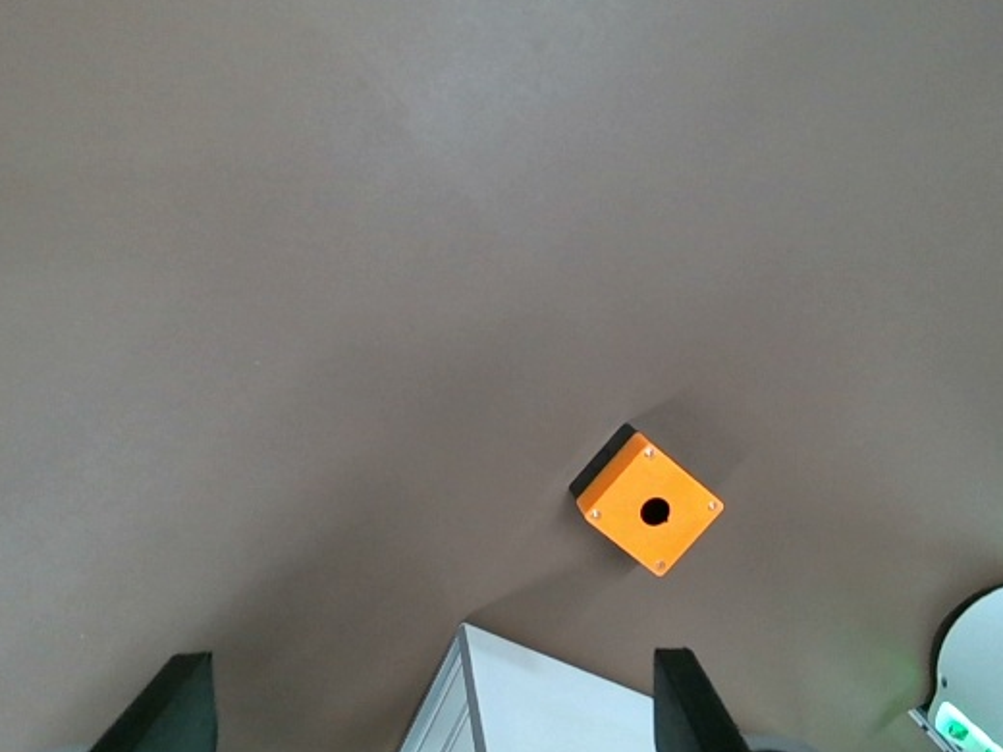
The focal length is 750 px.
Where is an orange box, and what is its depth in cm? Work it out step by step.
Pixel: (635, 494)
Edge pixels: (593, 459), (693, 543)
Apparent size = sqrt((693 - 593)^2 + (543 - 459)^2) = 131 px
True size ≈ 9.8 cm
Depth = focal length * true size / apparent size = 750 * 9.8 / 131 = 56.1 cm
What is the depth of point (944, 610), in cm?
64.1
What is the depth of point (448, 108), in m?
0.524
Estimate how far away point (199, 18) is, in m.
0.501
